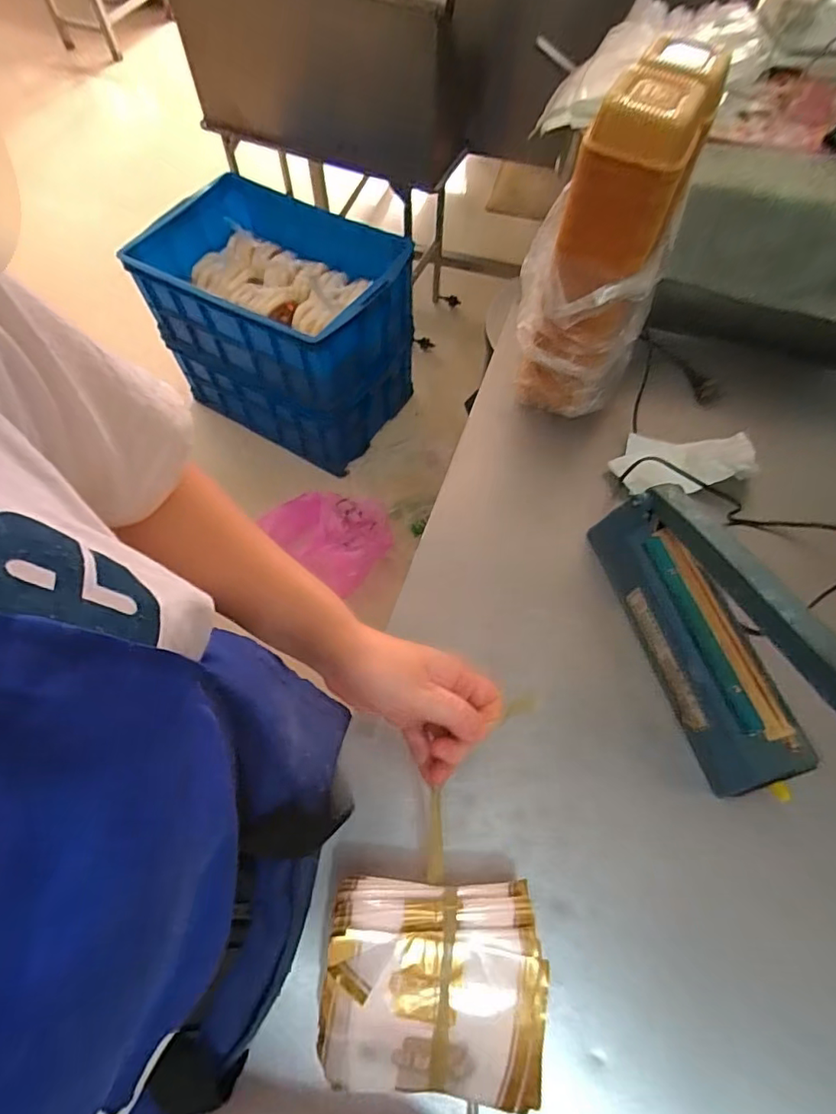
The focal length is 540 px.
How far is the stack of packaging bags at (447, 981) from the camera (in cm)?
39.4
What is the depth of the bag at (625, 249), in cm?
60.1
